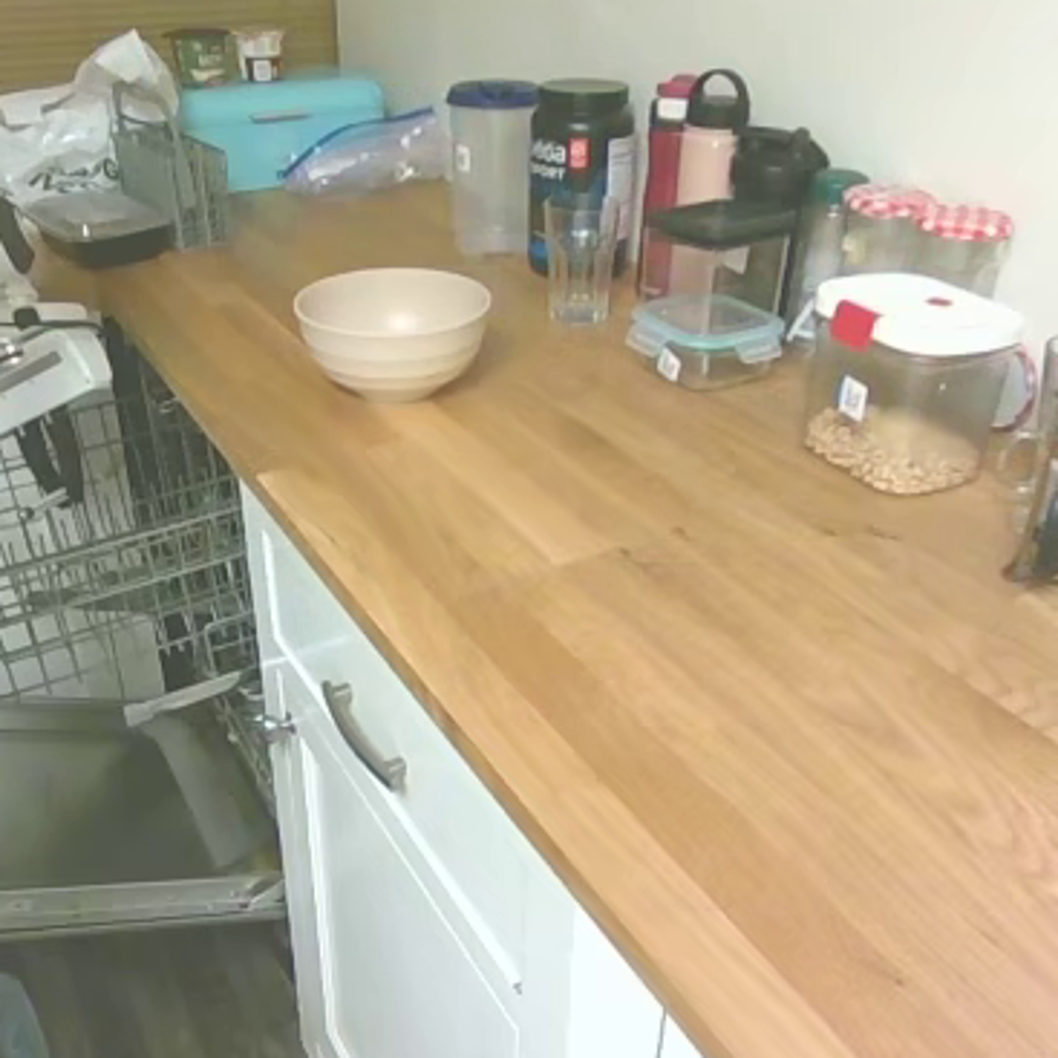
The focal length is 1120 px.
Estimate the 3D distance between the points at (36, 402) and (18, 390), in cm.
2.6
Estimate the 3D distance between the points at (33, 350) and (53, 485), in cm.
14.6
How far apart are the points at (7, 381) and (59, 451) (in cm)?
9.6
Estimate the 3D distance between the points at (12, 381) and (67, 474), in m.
0.115
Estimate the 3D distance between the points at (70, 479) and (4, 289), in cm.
21.1
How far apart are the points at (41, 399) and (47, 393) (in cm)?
1.1
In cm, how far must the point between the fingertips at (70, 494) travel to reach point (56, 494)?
1.5
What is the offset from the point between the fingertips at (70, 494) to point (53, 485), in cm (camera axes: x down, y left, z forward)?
-0.9, 1.6, -0.7
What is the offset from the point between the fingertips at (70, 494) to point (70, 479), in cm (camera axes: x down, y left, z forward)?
-1.6, -0.4, -1.3
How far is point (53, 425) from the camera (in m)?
1.201
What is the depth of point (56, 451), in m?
1.205
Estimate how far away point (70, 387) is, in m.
1.175
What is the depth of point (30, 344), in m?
1.177
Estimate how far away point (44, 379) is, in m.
1.187
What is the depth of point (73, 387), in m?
1.174
